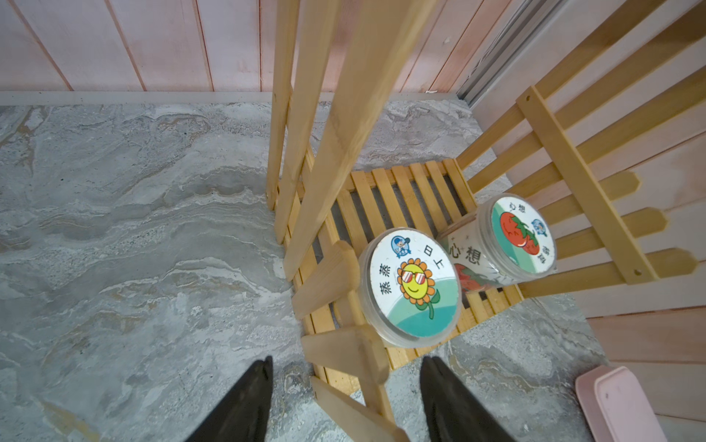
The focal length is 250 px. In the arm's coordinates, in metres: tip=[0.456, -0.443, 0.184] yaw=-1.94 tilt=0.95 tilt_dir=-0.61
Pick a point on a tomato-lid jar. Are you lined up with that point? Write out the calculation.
Tomato-lid jar: pixel (521, 237)
Spot straight below the gripper: (293, 357)
Error right in the picture ≈ 0.190 m
Error up in the picture ≈ 0.095 m
Picture right, in the arm's axes = (cos(yaw), sin(yaw)) = (cos(-1.94), sin(-1.94)) = (-0.361, -0.933)
Picture up, in the arm's axes = (-sin(yaw), cos(yaw)) = (0.933, -0.361)
Move = error right × picture right + error up × picture up = 0.190 × (-0.361, -0.933) + 0.095 × (0.933, -0.361) = (0.020, -0.212) m
Goal = tip + move = (0.456, -0.443) + (0.020, -0.212) = (0.476, -0.655) m
Length of the move = √(0.020² + (-0.212)²) = 0.213 m
Lined up (within 0.02 m)? 0.213 ≥ 0.02, so no
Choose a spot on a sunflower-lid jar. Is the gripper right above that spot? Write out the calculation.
Sunflower-lid jar: pixel (410, 283)
Spot straight below the gripper: (293, 357)
Error right in the picture ≈ 0.067 m
Error up in the picture ≈ 0.046 m
Picture right, in the arm's axes = (cos(yaw), sin(yaw)) = (cos(-1.94), sin(-1.94)) = (-0.361, -0.933)
Picture up, in the arm's axes = (-sin(yaw), cos(yaw)) = (0.933, -0.361)
Move = error right × picture right + error up × picture up = 0.067 × (-0.361, -0.933) + 0.046 × (0.933, -0.361) = (0.019, -0.079) m
Goal = tip + move = (0.456, -0.443) + (0.019, -0.079) = (0.475, -0.522) m
Length of the move = √(0.019² + (-0.079)²) = 0.081 m
Lined up (within 0.02 m)? 0.081 ≥ 0.02, so no
